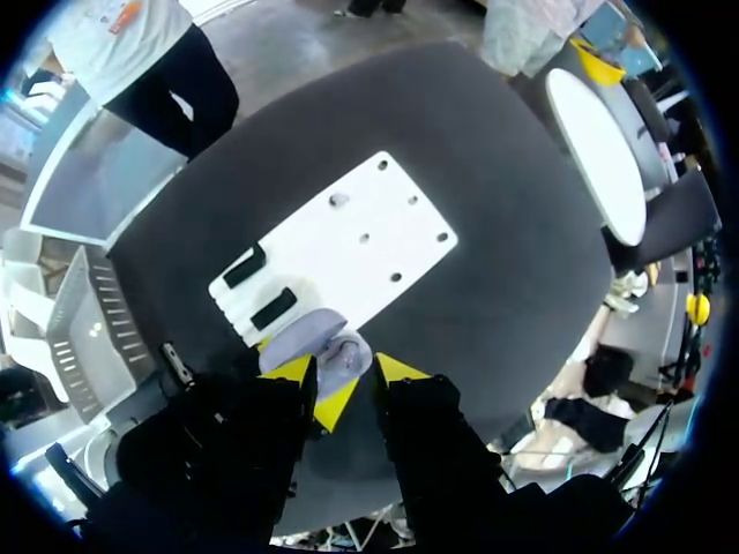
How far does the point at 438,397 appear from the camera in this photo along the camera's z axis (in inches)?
3.06

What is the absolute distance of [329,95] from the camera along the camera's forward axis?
309 mm

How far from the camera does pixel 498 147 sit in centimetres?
32.0

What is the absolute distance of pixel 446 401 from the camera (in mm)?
76

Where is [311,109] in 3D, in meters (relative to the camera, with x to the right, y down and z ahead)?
(-0.066, -0.241, 0.306)

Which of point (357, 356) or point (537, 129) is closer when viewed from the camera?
point (357, 356)

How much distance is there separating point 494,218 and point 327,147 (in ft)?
0.854

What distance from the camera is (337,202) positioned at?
0.905ft

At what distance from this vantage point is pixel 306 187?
0.299 metres

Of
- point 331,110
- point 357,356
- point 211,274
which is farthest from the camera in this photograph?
point 331,110

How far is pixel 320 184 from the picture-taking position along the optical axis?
0.300 m

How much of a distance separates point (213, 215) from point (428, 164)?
12.13 inches

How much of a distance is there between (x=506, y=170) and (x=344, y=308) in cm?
33.3

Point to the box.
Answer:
[81,335]

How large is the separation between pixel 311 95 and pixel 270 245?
247 millimetres

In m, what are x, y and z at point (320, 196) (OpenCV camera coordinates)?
(-0.044, -0.091, 0.294)

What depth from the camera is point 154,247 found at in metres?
0.280

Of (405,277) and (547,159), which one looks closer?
(405,277)
